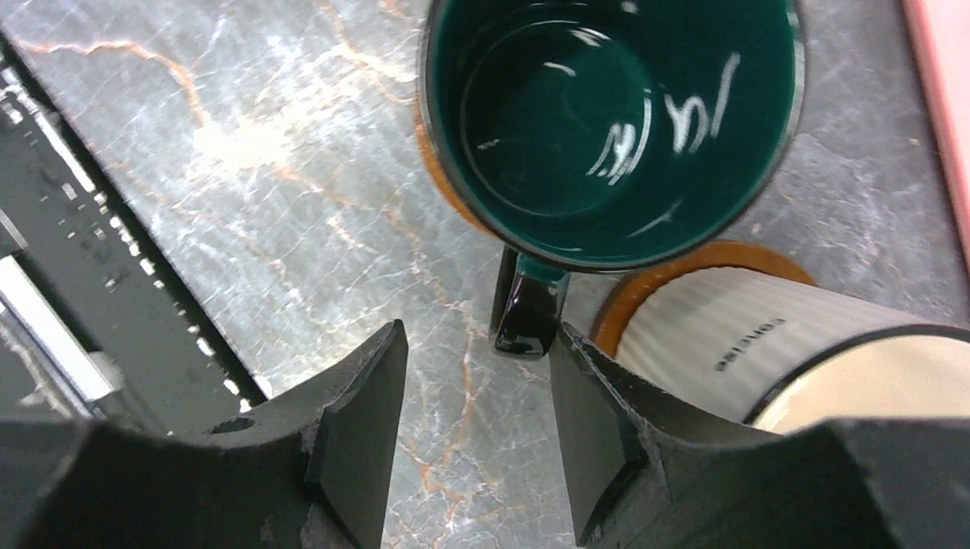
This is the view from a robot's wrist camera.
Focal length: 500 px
What's the distance from my viewpoint to the ribbed cup at pixel x=778, y=355?
around 4.7 inches
Within 1 inch, is the end effector aimed at the dark green cup at pixel x=612, y=113? True or false?
false
Measure the sideways offset of the ribbed cup at pixel x=778, y=355 from the jaws.
right by 2.9 inches
How far is the dark green cup at pixel x=612, y=113 in front of your fingers, counting only the gripper's forward direction?
around 3.1 inches
